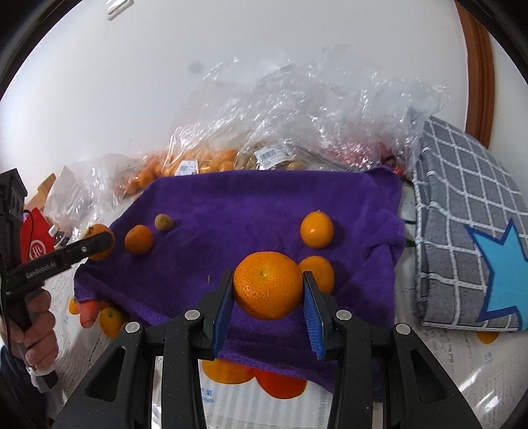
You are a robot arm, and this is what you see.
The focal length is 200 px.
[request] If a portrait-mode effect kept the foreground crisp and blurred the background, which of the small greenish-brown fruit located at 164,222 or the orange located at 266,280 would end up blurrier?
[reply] The small greenish-brown fruit
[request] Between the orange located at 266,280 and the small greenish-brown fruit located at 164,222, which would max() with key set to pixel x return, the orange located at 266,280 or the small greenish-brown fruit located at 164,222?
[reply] The orange
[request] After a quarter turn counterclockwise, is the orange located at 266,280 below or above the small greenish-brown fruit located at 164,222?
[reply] Above
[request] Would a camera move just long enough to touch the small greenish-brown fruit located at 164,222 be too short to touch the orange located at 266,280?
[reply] No
